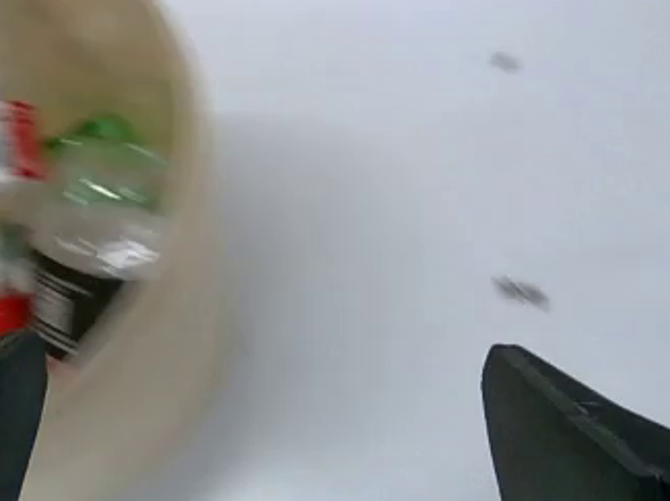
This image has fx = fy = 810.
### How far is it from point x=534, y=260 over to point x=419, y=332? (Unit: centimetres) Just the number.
8.8

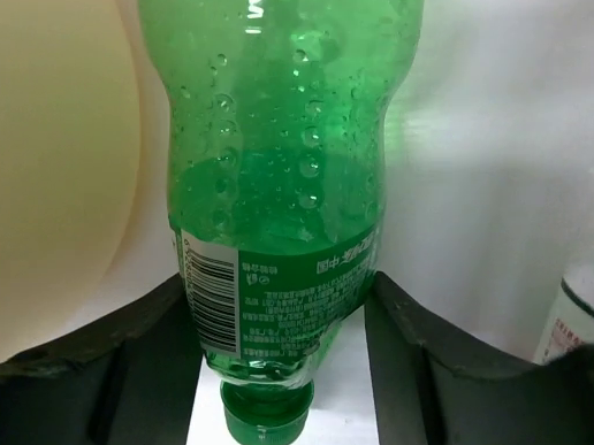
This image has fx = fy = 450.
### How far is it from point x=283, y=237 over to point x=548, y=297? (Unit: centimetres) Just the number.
9.7

